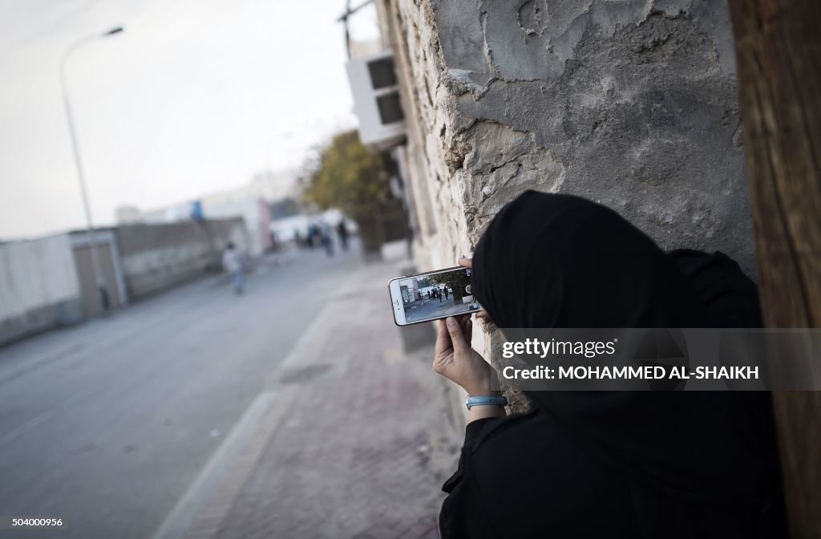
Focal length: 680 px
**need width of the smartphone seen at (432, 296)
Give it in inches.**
About 2.9 in.

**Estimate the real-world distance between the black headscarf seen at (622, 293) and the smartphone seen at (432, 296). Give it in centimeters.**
About 28.9 cm.

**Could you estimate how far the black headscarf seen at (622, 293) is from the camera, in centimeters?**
About 90.2 cm.

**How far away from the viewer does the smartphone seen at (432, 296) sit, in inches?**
About 41.3 in.

